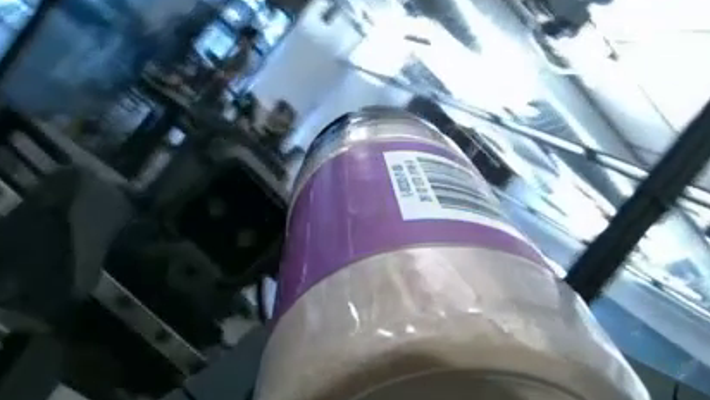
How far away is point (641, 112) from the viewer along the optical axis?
4012 millimetres

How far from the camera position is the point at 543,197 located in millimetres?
5018

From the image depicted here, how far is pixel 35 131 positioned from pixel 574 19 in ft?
13.210

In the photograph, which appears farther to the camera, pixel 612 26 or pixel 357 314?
pixel 612 26

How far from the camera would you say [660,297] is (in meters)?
4.587

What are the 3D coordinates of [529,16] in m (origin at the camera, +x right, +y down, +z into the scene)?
(1.227, -1.282, 3.994)

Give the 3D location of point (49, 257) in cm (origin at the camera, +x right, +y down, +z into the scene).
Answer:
(-10.3, 2.0, 18.6)

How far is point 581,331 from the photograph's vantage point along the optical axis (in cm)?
6.2

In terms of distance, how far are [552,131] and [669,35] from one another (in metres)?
1.318

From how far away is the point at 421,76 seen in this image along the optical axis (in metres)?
5.080

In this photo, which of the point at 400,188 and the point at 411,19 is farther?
the point at 411,19

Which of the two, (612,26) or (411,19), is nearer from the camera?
(612,26)

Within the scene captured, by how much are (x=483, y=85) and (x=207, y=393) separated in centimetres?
493.8

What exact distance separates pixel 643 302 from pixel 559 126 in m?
1.662

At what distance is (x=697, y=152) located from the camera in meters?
0.532

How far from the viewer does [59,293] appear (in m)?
0.182

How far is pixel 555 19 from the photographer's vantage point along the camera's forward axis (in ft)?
12.707

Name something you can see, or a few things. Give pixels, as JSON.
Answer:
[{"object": "clear jar", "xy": [426, 333]}]
